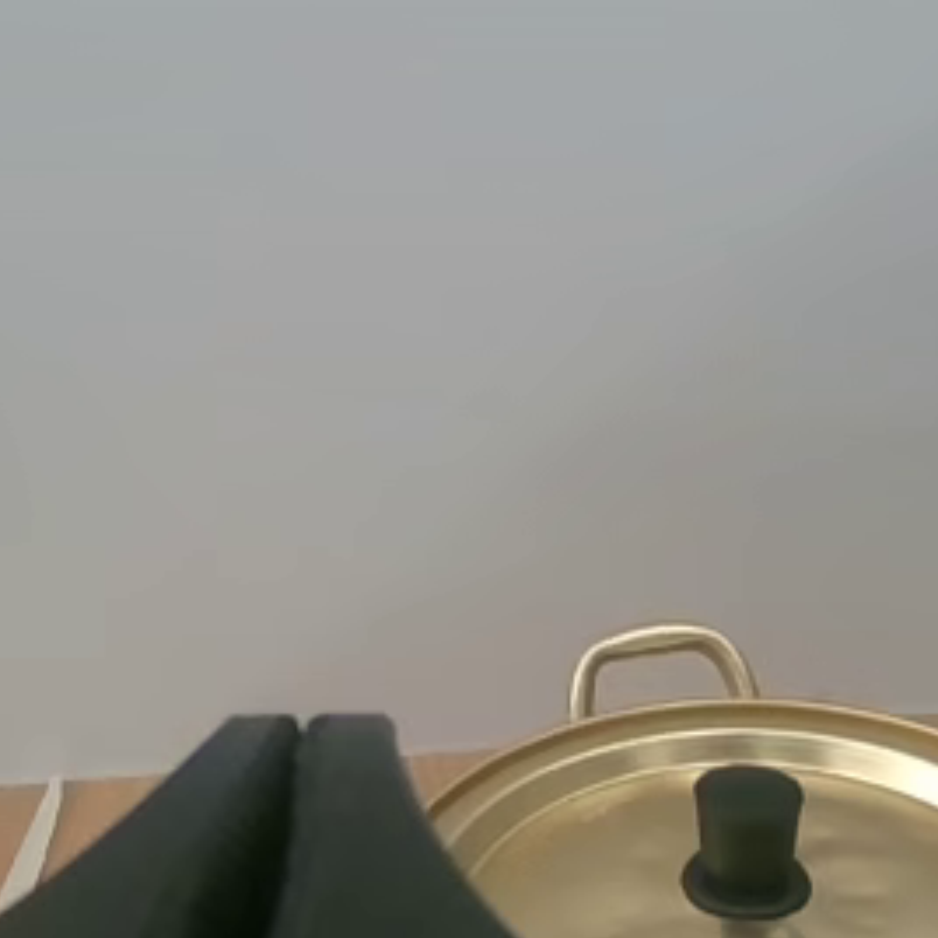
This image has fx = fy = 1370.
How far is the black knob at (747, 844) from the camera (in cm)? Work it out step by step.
Real size ≈ 3.1 cm
Endpoints: (747, 768), (747, 918)
Size in pixels = 918 - 768 = 150 px
Distance from the camera = focal length × real size / size in pixels = 1370 × 3.1 / 150 = 28.3 cm
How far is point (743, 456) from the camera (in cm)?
48.2
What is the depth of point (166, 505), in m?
0.482
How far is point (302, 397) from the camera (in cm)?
47.0
